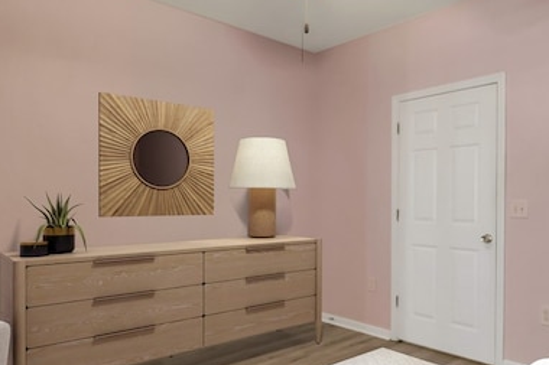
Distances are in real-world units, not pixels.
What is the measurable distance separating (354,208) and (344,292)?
2.48 feet

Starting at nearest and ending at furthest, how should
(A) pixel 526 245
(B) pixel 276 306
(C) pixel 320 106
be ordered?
(A) pixel 526 245 < (B) pixel 276 306 < (C) pixel 320 106

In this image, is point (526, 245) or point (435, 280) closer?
point (526, 245)

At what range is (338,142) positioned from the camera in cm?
412

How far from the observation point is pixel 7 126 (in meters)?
2.89

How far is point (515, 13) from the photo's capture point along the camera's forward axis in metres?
2.87

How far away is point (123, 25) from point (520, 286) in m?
3.13

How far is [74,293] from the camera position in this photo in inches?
101

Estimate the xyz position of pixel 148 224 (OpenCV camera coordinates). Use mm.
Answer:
(-862, 299, 3362)

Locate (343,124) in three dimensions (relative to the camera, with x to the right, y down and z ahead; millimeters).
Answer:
(622, -508, 4084)

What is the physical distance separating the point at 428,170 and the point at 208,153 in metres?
1.68

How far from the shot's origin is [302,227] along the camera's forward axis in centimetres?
425

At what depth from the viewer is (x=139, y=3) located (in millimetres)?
3360

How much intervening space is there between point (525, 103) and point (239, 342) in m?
2.68

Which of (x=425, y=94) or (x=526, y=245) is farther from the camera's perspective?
(x=425, y=94)

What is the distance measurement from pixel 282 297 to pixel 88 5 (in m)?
2.32

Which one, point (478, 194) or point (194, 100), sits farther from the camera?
point (194, 100)

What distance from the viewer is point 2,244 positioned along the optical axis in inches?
113

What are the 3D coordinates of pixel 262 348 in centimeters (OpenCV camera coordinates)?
(-8, 124, 344)

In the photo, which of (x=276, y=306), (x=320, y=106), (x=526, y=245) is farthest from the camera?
(x=320, y=106)

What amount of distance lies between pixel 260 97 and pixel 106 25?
1.26m

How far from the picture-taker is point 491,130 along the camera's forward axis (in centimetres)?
299

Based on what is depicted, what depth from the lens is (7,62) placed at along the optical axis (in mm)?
2908
